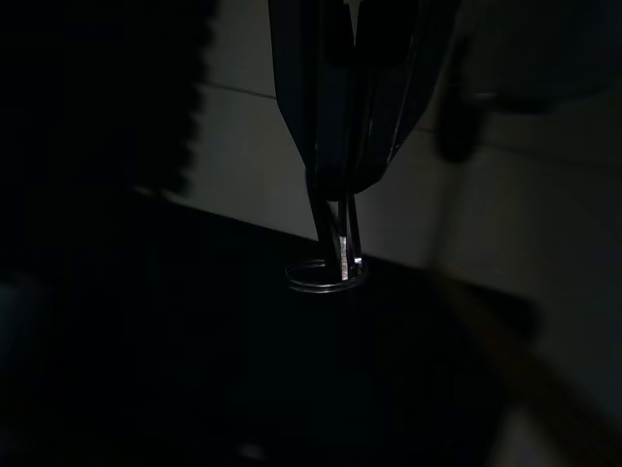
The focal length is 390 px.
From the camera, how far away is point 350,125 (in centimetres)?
7.5

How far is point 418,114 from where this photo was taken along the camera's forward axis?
86mm

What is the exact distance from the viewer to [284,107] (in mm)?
89

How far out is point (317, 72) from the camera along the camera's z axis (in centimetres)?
7.2

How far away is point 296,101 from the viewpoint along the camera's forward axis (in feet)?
0.268

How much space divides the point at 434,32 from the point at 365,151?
25mm

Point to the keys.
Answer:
(337, 256)

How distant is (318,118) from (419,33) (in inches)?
0.91

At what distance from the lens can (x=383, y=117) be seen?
0.075 meters

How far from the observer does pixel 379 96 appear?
0.070m

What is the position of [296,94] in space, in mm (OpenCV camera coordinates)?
(-3, -28, 81)

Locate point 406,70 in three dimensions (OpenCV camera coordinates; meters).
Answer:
(0.017, -0.028, 0.071)

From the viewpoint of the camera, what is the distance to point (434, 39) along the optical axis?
70 millimetres
